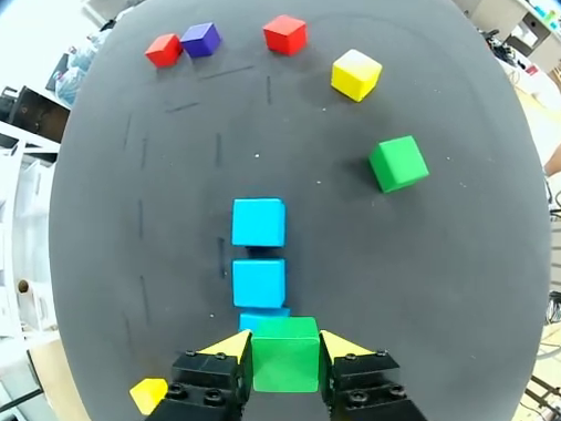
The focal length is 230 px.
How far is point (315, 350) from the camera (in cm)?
9.5
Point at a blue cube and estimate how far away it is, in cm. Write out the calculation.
Position in the image: (258, 217)
Opposite edges: (258, 198), (258, 246)
Apparent size = 246 − 198 = 48 px
True size ≈ 3.0 cm
Distance from the camera = focal length × true size ÷ apparent size = 230 × 3.0 ÷ 48 = 14.4 cm
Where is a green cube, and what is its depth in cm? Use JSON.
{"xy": [398, 165], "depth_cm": 13.5}
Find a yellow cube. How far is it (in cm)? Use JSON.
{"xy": [356, 71], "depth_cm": 13.6}
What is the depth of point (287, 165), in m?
0.17
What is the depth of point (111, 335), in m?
0.19
